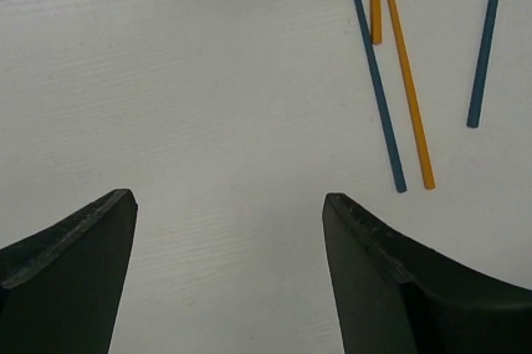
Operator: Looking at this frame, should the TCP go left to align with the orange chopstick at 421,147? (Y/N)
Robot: N.
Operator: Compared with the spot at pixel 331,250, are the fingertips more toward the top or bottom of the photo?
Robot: The fingertips are nearer the top of the photo than the spot at pixel 331,250.
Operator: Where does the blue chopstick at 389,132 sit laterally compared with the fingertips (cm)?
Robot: 11.2 centimeters right to line up with the blue chopstick at 389,132.
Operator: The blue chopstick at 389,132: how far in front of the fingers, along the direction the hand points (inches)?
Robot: 6.3 inches in the pointing direction.
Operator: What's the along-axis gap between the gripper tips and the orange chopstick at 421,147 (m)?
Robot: Looks like 0.154 meters.
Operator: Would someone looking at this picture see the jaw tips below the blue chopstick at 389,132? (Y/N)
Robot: Y.
